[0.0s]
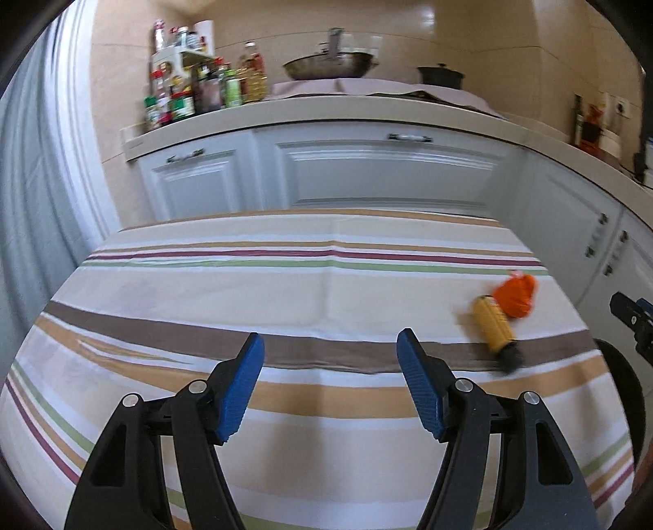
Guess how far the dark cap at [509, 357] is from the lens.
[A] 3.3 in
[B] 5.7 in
B
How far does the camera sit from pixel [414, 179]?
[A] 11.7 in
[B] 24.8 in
B
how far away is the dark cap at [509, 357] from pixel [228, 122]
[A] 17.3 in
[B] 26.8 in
B
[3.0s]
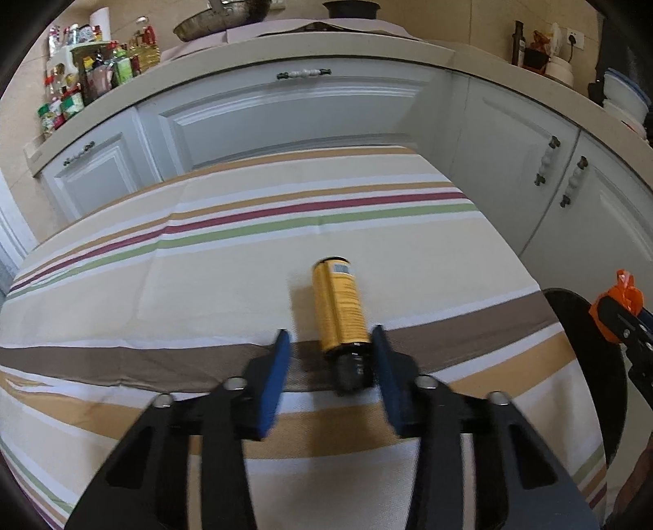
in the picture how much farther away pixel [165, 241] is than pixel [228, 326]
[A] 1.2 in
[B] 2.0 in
B
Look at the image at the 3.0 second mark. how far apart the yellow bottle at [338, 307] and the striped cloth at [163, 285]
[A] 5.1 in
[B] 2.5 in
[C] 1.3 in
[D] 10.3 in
A
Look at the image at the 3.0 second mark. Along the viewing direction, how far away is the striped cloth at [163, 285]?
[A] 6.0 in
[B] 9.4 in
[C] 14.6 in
A
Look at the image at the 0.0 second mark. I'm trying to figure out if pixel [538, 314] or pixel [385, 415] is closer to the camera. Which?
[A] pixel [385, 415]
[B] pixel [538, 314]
A
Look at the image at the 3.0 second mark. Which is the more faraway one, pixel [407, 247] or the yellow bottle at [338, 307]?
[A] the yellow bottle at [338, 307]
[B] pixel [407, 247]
B
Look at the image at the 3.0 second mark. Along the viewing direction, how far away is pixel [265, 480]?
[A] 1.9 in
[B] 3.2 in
B
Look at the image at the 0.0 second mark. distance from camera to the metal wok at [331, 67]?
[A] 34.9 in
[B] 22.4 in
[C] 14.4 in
B
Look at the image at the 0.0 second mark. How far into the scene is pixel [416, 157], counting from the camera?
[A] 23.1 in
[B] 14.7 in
A
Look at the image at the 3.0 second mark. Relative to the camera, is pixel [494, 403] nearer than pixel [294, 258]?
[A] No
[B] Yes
B
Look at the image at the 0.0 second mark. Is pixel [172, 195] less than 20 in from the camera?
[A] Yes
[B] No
B
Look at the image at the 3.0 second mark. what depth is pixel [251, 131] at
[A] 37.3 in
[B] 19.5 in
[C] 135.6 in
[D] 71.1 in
B
